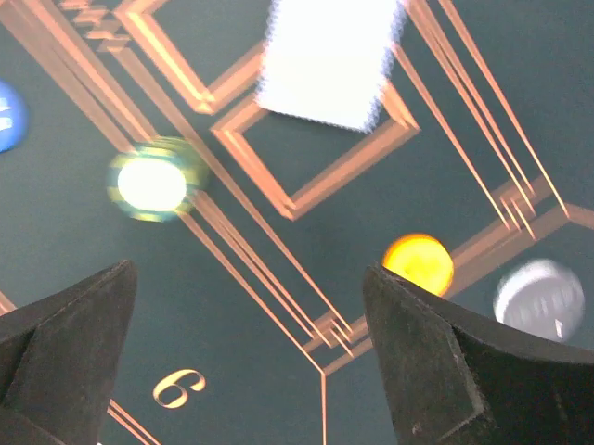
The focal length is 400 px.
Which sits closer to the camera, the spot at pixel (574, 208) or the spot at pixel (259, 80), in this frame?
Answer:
the spot at pixel (259, 80)
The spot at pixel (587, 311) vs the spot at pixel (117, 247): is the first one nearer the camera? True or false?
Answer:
false
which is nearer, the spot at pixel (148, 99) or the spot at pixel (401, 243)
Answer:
the spot at pixel (148, 99)
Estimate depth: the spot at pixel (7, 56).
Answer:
9.3 inches
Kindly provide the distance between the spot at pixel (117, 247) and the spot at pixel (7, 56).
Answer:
5.6 inches
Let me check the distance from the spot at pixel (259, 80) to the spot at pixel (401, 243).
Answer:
6.0 inches
